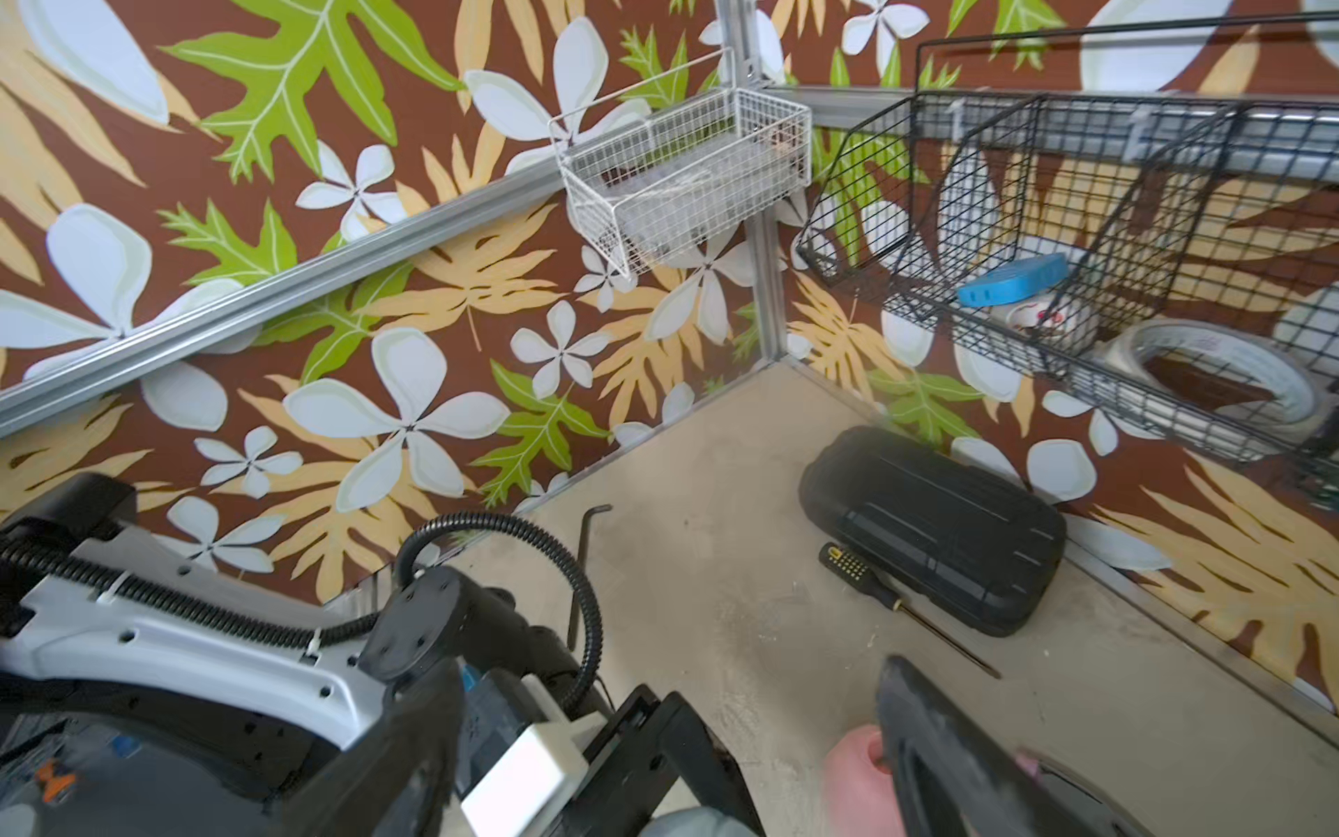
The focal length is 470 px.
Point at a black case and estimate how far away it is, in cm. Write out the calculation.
Position in the image: (941, 524)
Edge pixels: (897, 580), (962, 464)
Apparent span = sqrt((962 - 897)^2 + (580 - 464)^2) = 133 px
Real span: about 14.3 cm
Distance from the camera = focal length * real span / apparent span = 470 * 14.3 / 133 = 50.5 cm
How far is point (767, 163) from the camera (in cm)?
54.0
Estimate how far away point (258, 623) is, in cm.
26.0
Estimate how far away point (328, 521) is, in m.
0.66
